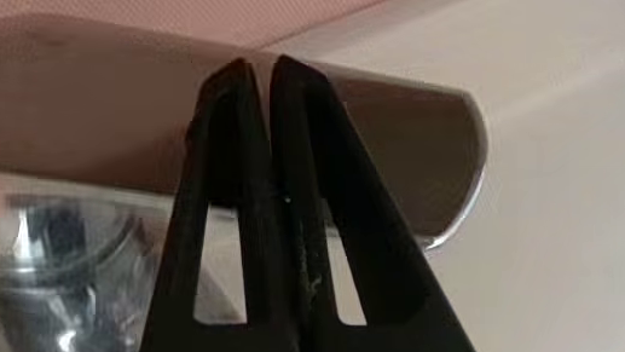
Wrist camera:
[request] Judging by depth only, is point (x=615, y=94) nearer to the viewer than point (x=55, y=303)? True or false?
[reply] false
[request] Kindly provide the distance between point (x=363, y=203) and point (x=154, y=62). Give it in inches.
[reply] about 2.2 in
[request] How far does the camera sit from point (x=363, y=203) in inches?
[reply] about 4.0 in
[request] Depth ordering question: point (x=154, y=62) in front of point (x=444, y=186) relative to the camera? True or false?
[reply] false
[request] Tell me how far into the scene point (x=514, y=211) sits, measured from the camera. Give it in inches.
[reply] about 12.6 in
[request] What's the depth to point (x=343, y=148) in inches?
[reply] about 4.2 in
[request] Work out how far point (x=615, y=94) is from point (x=444, y=186). Give it in inches.
[reply] about 10.7 in
